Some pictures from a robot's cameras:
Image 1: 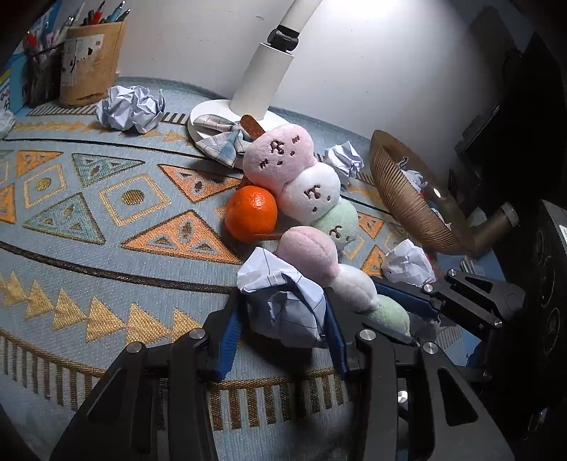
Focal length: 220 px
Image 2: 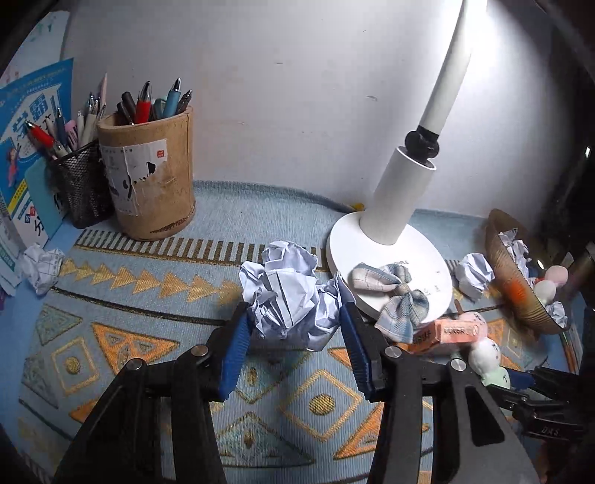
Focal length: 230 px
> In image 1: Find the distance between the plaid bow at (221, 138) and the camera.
18 centimetres
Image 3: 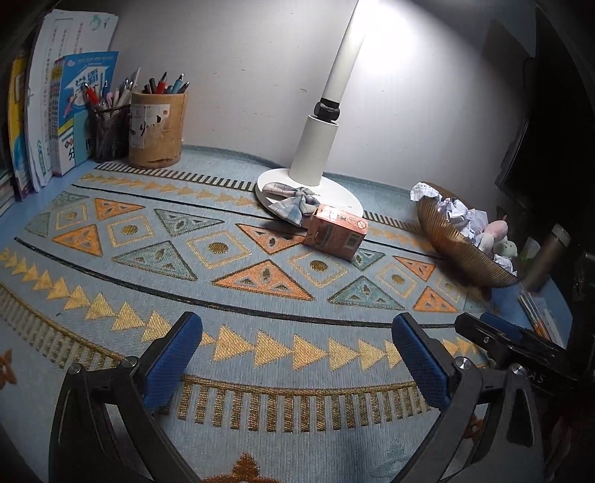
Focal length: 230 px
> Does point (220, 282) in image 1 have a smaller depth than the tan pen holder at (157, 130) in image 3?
yep
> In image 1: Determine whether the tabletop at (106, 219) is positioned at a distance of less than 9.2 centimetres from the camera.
nope
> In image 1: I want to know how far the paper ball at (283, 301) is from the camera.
9 centimetres
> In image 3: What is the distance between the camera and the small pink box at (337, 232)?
23 centimetres
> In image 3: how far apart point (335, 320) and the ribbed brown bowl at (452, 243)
20 centimetres
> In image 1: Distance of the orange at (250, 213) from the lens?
14 centimetres
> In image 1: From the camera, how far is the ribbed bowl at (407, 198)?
23 centimetres
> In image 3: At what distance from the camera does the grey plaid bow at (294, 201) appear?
25 centimetres
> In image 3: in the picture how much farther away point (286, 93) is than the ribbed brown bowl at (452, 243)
6 centimetres
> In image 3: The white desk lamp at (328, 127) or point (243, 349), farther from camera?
the white desk lamp at (328, 127)
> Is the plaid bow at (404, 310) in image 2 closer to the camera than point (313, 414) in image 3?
nope
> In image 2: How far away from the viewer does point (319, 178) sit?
27 centimetres
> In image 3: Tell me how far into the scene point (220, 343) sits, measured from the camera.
14 centimetres
